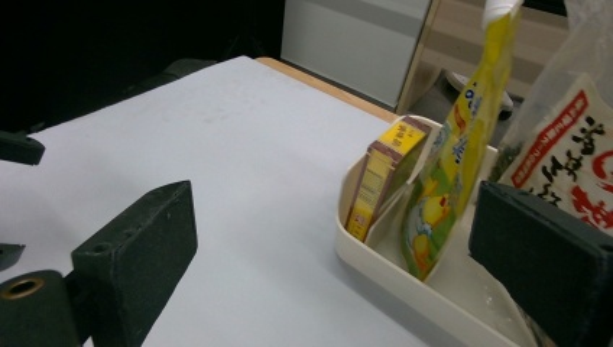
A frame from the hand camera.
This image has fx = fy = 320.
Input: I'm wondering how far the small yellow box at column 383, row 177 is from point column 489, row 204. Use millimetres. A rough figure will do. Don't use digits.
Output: one hundred thirty-four millimetres
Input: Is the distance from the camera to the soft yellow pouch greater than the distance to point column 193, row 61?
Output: no
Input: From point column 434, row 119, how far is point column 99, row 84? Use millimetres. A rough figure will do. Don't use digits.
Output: one thousand five hundred fifty-seven millimetres
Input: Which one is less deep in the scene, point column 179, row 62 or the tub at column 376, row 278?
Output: the tub at column 376, row 278
